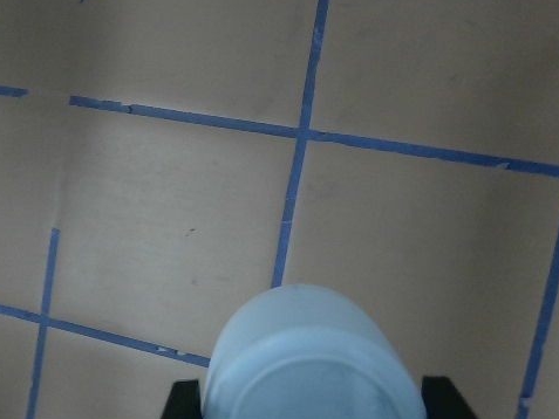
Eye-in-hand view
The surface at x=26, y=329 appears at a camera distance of 23.5 inches.
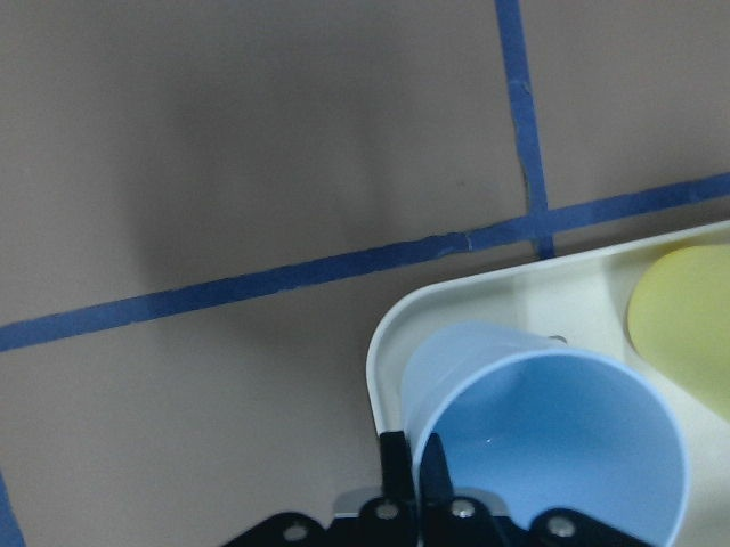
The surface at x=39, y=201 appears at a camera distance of 7.6 inches.
